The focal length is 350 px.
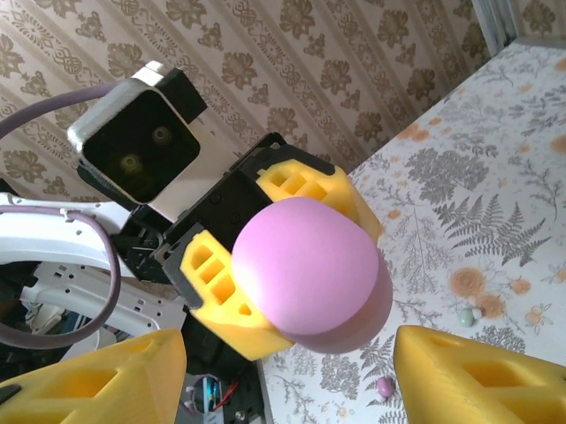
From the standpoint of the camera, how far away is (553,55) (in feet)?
1.89

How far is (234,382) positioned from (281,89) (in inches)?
21.17

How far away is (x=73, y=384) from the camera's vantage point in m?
0.07

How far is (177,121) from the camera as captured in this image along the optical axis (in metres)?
0.15

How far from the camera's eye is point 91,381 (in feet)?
0.23

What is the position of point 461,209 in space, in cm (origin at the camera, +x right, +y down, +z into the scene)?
(25.6, -0.3, 50.0)

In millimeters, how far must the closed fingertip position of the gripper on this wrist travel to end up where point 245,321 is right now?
27

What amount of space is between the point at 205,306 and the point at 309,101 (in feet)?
2.10

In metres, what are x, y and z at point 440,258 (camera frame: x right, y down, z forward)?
(0.213, 0.064, 0.472)

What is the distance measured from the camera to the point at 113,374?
0.07 metres

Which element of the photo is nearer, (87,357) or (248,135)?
(87,357)

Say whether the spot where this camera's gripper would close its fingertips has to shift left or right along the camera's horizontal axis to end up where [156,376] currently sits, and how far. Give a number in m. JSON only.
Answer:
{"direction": "left", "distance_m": 0.030}

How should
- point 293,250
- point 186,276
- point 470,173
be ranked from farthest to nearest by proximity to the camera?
point 470,173
point 186,276
point 293,250

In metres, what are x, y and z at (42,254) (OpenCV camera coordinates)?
(-0.245, 0.043, 0.343)

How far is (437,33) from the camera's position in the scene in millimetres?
695

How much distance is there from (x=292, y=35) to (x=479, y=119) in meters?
0.37

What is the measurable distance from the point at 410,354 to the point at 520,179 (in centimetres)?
49.2

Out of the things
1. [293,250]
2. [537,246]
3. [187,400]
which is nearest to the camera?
[293,250]

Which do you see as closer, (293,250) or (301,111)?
(293,250)

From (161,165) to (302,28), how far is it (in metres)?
0.58

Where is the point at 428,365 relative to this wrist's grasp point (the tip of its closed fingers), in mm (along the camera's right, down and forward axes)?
(29, -3, -20)

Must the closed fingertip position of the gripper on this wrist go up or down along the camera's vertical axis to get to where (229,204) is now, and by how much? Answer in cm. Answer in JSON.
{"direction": "up", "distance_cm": 3.9}

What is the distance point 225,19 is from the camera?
1.980 ft

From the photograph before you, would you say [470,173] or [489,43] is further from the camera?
[489,43]

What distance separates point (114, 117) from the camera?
0.14 metres

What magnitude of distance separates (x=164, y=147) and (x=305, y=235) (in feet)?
0.28

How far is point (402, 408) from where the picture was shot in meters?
0.39
